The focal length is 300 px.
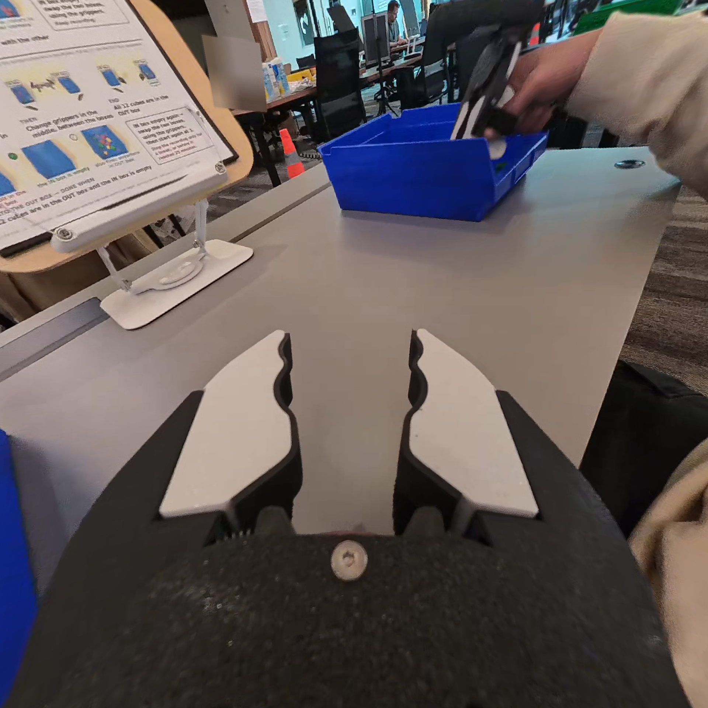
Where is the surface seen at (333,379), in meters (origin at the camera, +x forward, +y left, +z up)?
(0.270, 0.019, -0.023)

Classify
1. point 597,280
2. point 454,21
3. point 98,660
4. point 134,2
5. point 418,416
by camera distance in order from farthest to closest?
point 134,2
point 454,21
point 597,280
point 418,416
point 98,660

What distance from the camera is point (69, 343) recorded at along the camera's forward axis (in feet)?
1.382

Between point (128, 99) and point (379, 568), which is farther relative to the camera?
point (128, 99)

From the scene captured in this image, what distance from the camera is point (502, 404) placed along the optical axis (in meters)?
0.085

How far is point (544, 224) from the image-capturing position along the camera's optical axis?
375 millimetres

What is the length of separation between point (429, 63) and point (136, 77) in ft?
11.819

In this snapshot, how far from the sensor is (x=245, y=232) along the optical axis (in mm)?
587

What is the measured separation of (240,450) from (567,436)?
0.684 feet

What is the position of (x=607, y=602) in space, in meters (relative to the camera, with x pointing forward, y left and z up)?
(0.048, -0.041, -0.040)

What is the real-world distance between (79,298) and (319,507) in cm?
60.7

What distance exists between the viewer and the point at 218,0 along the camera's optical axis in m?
4.747

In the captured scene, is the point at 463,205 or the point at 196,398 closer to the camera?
the point at 196,398

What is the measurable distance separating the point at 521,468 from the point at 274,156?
5495mm

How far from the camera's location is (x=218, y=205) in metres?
3.456

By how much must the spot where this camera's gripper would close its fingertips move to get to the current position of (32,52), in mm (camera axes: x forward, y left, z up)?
(163, 330, 301)

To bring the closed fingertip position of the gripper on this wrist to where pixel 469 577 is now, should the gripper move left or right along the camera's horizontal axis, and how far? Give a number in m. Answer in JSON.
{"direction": "right", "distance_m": 0.020}

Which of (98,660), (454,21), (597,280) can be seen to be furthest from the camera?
(454,21)

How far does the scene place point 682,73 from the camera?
290 mm

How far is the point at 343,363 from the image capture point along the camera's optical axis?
0.925ft

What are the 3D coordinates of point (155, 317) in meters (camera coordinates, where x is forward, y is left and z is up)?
(0.414, 0.276, 0.051)

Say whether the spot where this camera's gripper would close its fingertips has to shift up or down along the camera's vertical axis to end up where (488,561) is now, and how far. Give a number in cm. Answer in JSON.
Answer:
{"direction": "down", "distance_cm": 4.4}

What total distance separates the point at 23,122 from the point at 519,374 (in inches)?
20.88

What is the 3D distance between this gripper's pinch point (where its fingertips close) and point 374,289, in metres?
0.223

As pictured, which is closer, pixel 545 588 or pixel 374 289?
pixel 545 588

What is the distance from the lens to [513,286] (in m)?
0.306

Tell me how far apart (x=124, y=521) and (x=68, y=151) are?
1.453 ft
